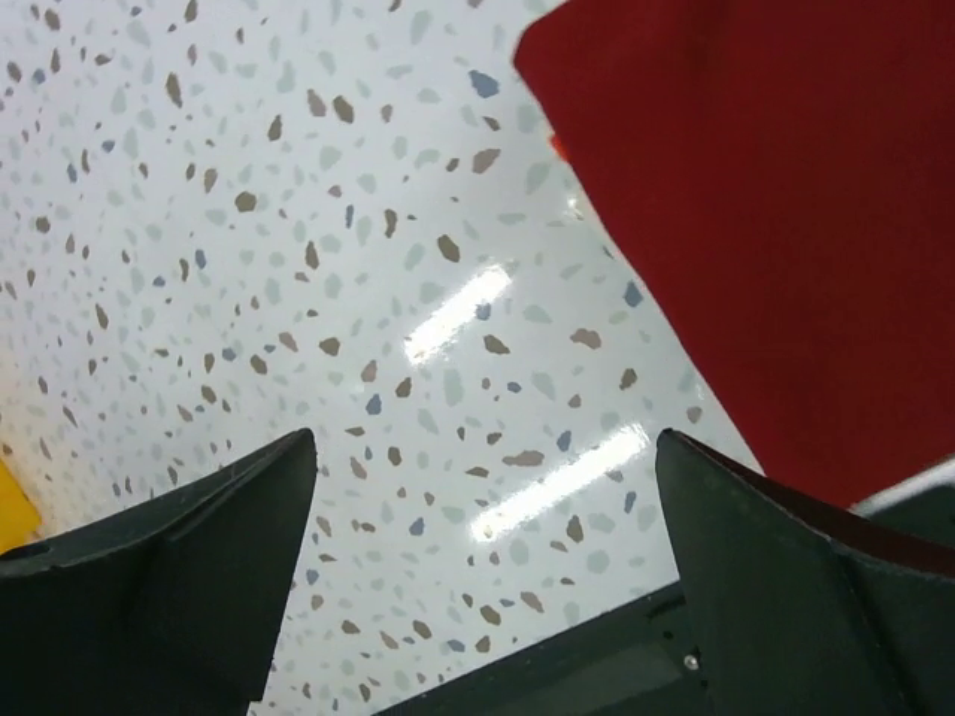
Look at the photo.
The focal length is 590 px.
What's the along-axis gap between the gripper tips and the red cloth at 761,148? 14.6 centimetres
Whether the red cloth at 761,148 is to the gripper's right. yes
